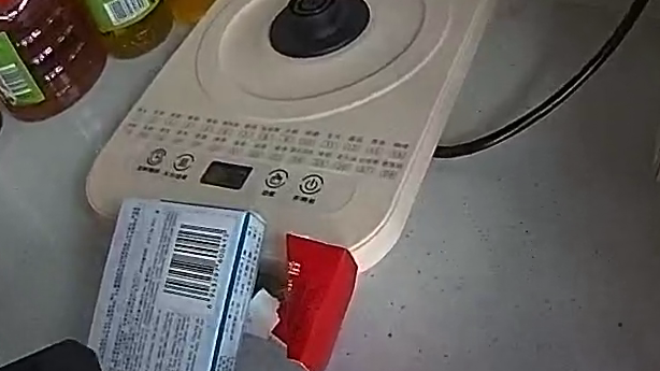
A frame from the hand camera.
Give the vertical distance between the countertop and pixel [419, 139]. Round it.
3 centimetres
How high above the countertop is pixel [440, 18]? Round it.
3 centimetres
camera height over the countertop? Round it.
24 centimetres
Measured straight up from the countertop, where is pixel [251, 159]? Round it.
3 centimetres
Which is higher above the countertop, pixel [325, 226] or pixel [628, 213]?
pixel [325, 226]
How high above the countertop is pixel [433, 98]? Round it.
3 centimetres
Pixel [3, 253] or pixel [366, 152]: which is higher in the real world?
pixel [366, 152]
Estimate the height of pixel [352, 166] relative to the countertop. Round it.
3 centimetres
